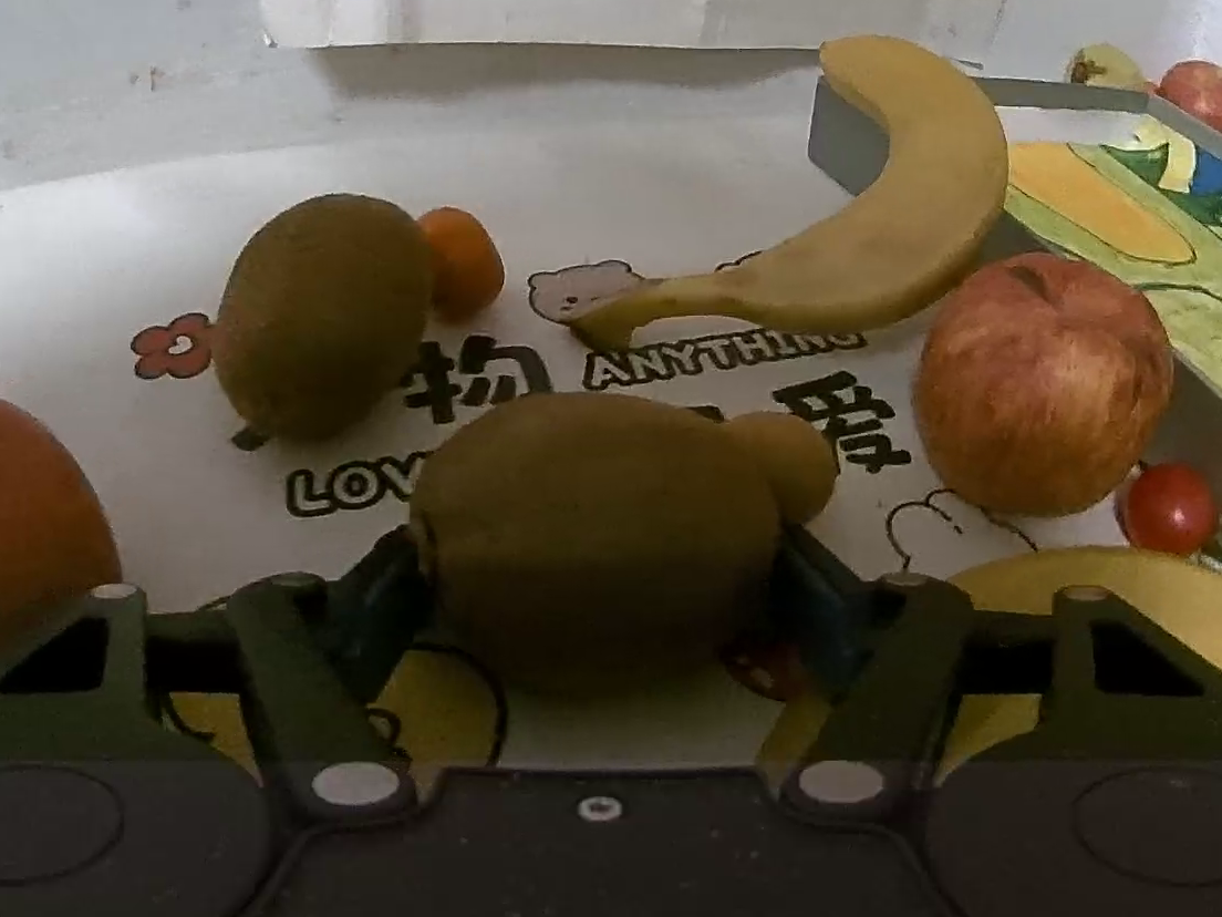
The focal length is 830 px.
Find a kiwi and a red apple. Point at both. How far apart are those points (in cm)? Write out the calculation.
Kiwi: at (323, 309), depth ≈ 17.4 cm
Red apple: at (1043, 384), depth ≈ 15.4 cm
Gap in the image plane ≈ 15.3 cm
Depth gap = 17.4 − 15.4 = 2.0 cm
Distance = √(gap in the image plane² + depth gap²) = √(15.3² + 2.0²) = 15.4 cm
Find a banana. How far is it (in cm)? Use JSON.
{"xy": [901, 245], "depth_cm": 20.2}
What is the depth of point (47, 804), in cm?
4.5
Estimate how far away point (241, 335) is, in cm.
17.7
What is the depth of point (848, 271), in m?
0.201
